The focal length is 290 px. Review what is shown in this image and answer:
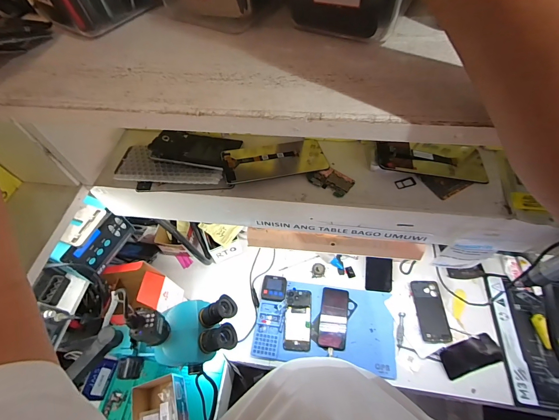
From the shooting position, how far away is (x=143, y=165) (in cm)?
47.8

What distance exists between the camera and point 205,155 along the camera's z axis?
18.65 inches

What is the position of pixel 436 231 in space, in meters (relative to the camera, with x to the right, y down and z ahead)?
(0.243, 0.033, 0.456)

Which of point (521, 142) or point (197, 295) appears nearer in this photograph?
point (521, 142)

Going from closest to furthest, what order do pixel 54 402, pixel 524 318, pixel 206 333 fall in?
1. pixel 54 402
2. pixel 206 333
3. pixel 524 318

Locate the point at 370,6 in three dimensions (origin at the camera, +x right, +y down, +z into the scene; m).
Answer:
(0.071, -0.157, 0.227)

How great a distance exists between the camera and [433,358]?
2.530 ft

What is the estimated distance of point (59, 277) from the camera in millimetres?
640

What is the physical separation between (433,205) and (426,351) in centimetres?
55.4

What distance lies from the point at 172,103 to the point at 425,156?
37.7cm

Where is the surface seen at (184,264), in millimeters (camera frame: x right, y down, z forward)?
(-311, 179, 963)

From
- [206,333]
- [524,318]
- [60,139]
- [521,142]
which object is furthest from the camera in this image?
[524,318]

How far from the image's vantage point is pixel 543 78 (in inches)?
5.14

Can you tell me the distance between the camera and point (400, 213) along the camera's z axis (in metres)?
0.43

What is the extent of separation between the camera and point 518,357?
77.5 cm

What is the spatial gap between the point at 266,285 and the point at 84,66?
28.05 inches

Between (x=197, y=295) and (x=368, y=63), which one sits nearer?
(x=368, y=63)

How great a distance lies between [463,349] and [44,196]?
991 millimetres

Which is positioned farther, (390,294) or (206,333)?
(390,294)

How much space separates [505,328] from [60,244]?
110.6 cm

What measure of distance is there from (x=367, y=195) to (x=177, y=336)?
465 mm

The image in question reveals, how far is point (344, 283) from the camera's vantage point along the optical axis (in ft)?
2.98

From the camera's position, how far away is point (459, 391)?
2.418 ft
